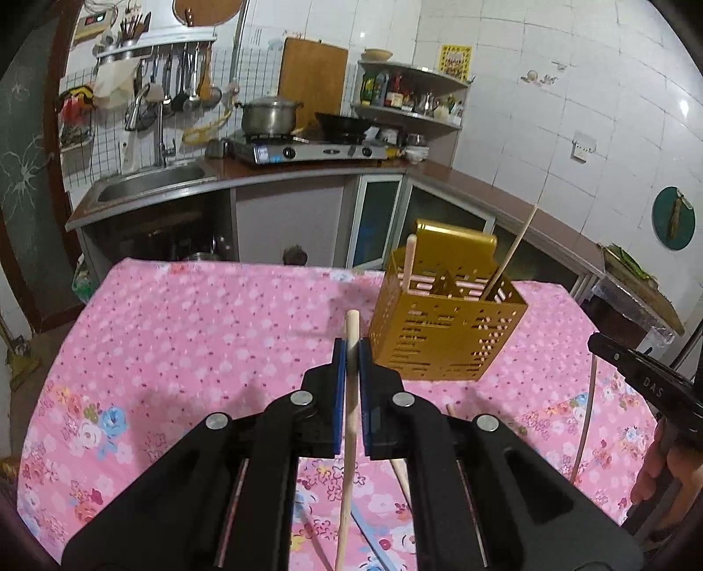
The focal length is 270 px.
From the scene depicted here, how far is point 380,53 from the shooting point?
4.095 feet

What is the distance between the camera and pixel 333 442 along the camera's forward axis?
0.06m

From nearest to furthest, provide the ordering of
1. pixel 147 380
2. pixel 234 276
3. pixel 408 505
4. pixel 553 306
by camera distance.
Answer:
pixel 408 505 < pixel 147 380 < pixel 234 276 < pixel 553 306

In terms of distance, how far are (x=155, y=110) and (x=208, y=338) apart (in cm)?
117.2

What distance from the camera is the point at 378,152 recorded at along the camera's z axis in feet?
4.12

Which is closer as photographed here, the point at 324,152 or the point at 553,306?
the point at 553,306

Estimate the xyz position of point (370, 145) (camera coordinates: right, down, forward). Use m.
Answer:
(0.094, -0.672, 1.239)

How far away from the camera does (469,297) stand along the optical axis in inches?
13.03

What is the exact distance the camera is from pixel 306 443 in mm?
61

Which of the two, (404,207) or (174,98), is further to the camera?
(404,207)

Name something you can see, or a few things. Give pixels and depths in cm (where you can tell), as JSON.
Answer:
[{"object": "wooden chopstick", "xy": [349, 422]}, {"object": "yellow perforated utensil holder", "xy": [446, 334], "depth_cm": 26.4}, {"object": "pink flowered tablecloth", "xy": [198, 343], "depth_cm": 29.2}]

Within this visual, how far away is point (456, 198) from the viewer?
46.11 inches

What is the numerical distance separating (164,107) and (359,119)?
3.106 ft

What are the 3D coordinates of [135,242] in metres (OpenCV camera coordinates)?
(-0.770, -0.136, 0.740)

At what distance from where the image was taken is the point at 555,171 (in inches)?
45.48

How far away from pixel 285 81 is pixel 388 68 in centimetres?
66.7

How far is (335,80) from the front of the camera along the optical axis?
1327 mm

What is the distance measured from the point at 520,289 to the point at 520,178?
1.24 meters
